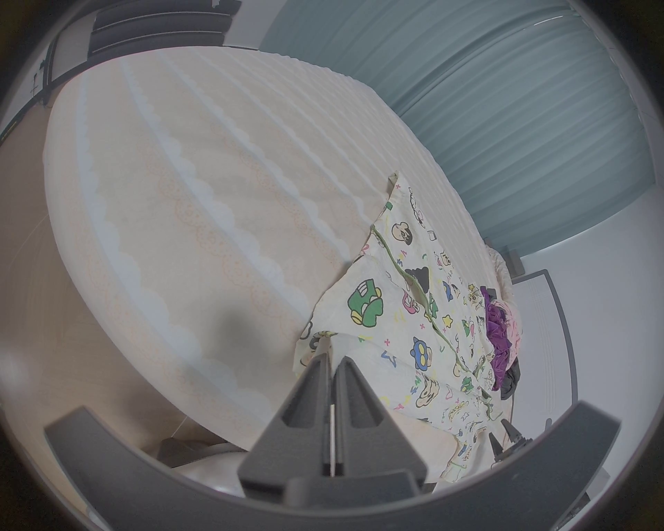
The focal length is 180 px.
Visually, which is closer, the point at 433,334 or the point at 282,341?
the point at 282,341

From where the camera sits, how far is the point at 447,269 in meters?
0.35

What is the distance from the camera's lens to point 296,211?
167mm

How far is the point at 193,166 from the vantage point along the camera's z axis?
0.12m

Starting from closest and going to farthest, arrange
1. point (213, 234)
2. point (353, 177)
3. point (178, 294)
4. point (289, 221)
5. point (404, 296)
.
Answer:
point (178, 294), point (213, 234), point (289, 221), point (404, 296), point (353, 177)

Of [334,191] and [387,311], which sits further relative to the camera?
[334,191]

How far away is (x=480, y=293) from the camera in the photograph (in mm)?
414

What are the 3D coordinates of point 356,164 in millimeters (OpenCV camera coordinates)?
(43, -172, 278)

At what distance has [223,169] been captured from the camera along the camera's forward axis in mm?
134

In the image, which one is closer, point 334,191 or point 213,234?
point 213,234

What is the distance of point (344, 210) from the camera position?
0.21m

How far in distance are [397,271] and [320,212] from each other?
0.13 meters

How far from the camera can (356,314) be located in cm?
15.3

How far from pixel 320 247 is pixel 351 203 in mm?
91

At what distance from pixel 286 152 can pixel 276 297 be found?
168 millimetres

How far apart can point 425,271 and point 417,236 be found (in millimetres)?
62

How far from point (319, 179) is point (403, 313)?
0.18 m

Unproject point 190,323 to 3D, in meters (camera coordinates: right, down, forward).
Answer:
(-0.086, 0.035, 0.090)

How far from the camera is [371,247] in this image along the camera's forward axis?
0.21 m

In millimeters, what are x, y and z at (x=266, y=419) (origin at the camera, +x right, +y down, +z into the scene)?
(-44, 105, 94)

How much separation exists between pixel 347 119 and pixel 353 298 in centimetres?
42.1

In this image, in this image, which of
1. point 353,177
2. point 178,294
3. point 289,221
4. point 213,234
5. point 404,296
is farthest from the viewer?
point 353,177

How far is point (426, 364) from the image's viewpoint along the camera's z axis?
0.638 ft
